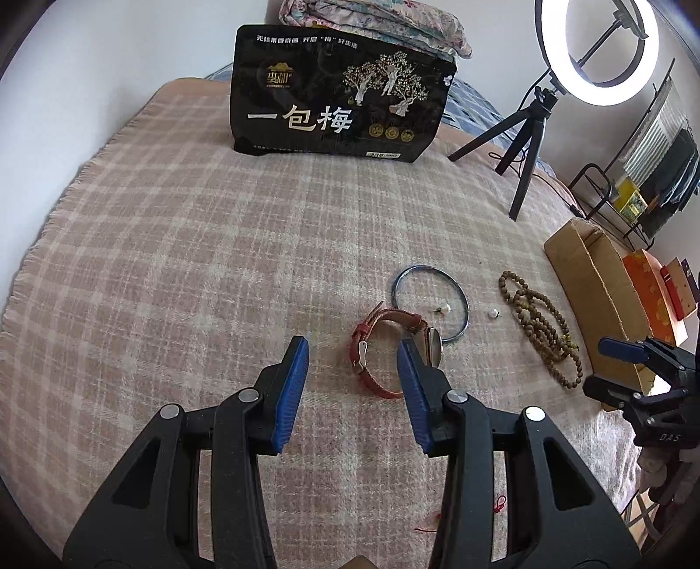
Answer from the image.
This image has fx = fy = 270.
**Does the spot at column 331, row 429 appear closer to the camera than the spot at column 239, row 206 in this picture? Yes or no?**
yes

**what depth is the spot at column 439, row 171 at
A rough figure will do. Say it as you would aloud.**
thirteen inches

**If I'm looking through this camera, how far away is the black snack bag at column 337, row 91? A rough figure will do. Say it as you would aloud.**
nine inches

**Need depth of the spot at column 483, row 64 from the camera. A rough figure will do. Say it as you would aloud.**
forty-two inches

